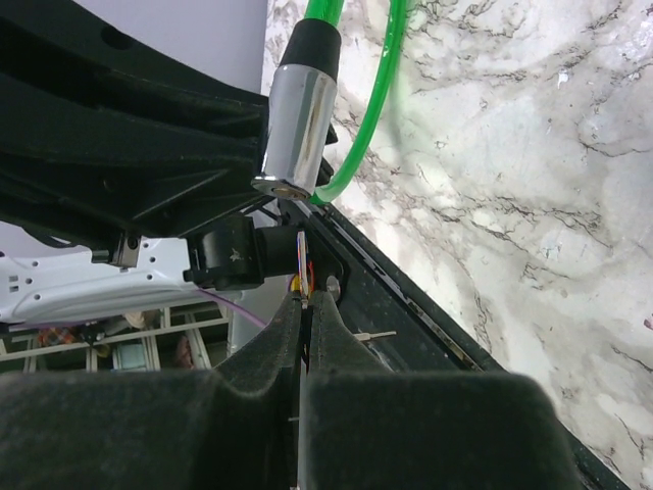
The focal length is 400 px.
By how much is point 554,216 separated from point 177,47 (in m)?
0.572

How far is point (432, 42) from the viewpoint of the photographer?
293 millimetres

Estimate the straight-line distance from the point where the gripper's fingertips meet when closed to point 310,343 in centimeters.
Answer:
5.6

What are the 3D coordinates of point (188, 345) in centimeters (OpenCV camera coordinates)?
(-100.0, 69.0, 281.8)

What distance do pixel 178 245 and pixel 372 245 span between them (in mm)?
203

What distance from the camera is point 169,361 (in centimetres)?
287.1

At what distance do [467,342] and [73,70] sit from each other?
11.06 inches

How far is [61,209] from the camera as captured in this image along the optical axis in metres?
0.150

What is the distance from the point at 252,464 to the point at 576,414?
0.240 meters

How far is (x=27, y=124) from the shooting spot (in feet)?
0.354

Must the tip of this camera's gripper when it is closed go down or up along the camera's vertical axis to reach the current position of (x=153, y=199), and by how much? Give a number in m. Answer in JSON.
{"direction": "up", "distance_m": 0.038}

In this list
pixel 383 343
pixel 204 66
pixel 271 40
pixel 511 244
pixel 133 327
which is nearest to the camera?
pixel 511 244

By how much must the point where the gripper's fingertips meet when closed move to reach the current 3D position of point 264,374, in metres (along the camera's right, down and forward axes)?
(-0.007, 0.005, -0.073)

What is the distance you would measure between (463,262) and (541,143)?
97mm

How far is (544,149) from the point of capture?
22.6 cm

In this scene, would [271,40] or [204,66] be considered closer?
[271,40]

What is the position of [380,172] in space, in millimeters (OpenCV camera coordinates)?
(46, -69, 367)

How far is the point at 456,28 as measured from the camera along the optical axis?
272 mm

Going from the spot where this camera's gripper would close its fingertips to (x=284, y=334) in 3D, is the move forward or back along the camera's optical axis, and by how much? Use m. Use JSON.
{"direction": "back", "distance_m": 0.049}

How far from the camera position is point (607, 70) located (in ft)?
0.633

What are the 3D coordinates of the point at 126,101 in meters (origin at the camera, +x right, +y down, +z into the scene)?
(-0.069, -0.049, 0.133)

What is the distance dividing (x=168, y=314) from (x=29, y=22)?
2.628 metres

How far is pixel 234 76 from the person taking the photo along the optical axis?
0.639m

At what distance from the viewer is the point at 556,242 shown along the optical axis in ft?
0.740

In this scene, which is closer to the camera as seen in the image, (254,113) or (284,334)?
(284,334)

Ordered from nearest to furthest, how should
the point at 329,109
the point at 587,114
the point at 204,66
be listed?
the point at 329,109 → the point at 587,114 → the point at 204,66

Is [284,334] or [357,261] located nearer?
[284,334]
